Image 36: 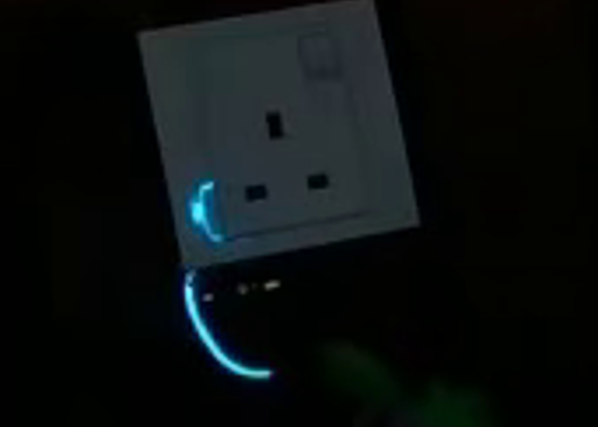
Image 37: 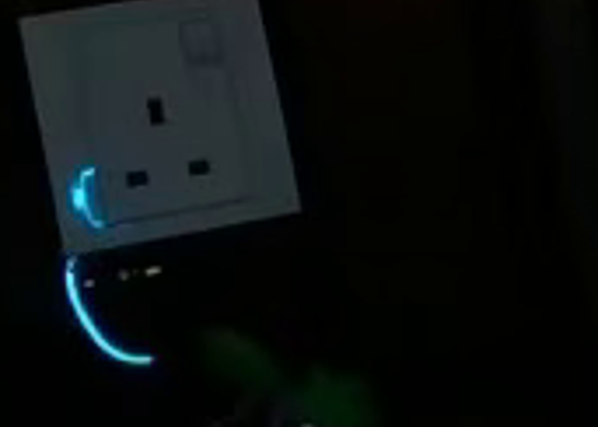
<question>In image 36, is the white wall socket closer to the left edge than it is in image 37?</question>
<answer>no</answer>
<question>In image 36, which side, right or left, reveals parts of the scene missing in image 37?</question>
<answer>left</answer>
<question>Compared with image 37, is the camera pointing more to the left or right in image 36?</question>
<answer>left</answer>
